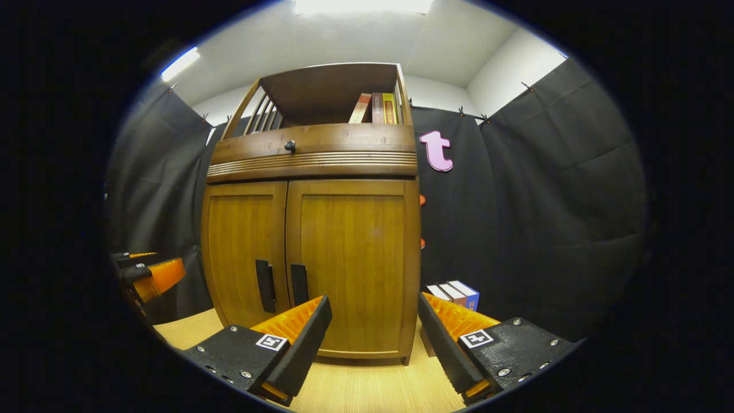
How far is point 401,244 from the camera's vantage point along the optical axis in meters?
0.373

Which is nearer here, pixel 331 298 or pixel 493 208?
pixel 331 298

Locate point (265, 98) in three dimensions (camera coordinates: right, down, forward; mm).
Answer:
(-509, -626, 631)

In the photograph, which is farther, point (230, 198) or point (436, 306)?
point (230, 198)

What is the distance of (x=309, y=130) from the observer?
1.330ft

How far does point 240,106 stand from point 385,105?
0.557 meters

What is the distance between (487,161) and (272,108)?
4.200 ft

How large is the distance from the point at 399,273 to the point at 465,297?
0.232m

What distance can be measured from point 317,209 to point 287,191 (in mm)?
89

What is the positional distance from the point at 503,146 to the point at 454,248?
0.812 m

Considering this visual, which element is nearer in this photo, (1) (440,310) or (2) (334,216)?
(1) (440,310)

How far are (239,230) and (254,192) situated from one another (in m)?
0.114

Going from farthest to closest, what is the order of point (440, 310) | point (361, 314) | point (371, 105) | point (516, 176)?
point (516, 176) > point (371, 105) > point (361, 314) > point (440, 310)

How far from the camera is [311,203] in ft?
1.259

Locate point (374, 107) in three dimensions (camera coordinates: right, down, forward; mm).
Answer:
(21, -436, 581)

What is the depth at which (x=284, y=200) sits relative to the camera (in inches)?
14.99

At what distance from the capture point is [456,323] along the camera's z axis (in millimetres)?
88

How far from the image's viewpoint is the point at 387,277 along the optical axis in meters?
0.364

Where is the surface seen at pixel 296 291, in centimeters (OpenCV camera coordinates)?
(-15.6, 19.4, 33.7)

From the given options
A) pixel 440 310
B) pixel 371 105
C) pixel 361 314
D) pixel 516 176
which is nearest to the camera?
pixel 440 310

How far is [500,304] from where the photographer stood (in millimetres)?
760

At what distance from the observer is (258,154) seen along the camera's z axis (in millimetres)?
390

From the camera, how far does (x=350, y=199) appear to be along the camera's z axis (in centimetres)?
38.5
